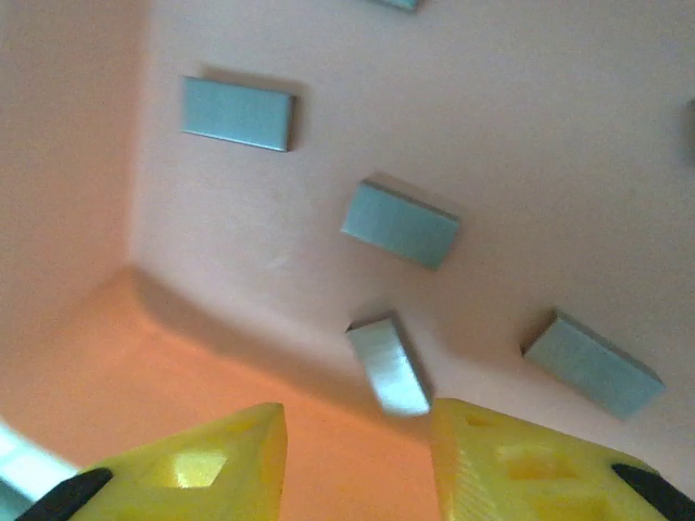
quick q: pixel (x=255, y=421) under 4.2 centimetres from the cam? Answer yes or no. No
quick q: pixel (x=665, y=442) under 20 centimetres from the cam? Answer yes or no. Yes
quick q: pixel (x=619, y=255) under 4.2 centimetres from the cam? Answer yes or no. No
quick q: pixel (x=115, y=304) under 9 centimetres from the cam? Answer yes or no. No
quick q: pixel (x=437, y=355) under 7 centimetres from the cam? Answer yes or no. No
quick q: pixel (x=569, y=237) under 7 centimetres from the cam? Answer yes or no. No
